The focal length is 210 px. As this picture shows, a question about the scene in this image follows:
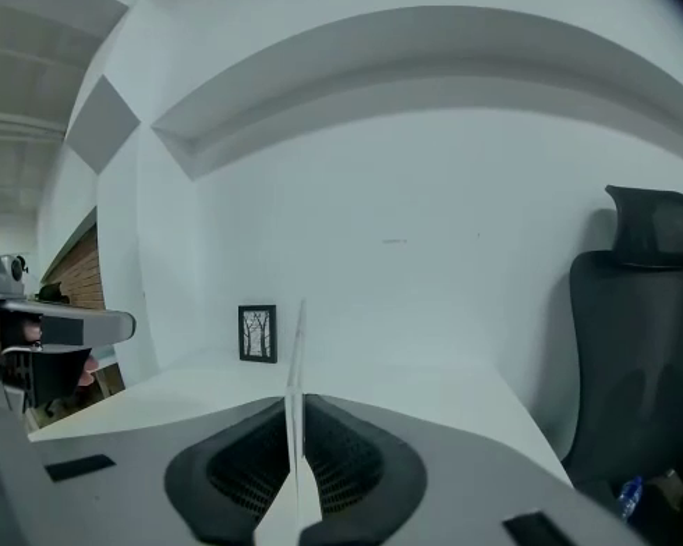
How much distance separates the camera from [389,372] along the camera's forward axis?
442 millimetres

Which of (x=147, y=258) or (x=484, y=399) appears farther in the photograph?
(x=147, y=258)

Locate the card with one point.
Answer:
[292, 399]

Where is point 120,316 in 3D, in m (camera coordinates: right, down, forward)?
(-0.184, 0.034, 0.117)

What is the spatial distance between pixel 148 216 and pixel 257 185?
0.31m

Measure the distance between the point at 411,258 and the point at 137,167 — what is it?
735 mm

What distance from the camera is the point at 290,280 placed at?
51.2 centimetres

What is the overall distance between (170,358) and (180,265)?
279mm

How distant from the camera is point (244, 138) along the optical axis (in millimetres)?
514

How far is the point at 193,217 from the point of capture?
0.57m

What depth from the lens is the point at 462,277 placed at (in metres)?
0.43

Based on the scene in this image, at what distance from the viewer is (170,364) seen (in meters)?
0.44

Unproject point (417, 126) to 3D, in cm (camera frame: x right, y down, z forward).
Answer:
(17.7, -32.6, 42.1)

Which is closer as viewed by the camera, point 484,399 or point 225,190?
point 484,399

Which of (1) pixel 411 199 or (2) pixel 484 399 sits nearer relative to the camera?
(2) pixel 484 399

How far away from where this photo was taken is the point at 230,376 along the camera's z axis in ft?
1.38

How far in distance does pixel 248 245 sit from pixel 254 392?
1.215ft

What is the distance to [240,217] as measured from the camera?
53.3cm
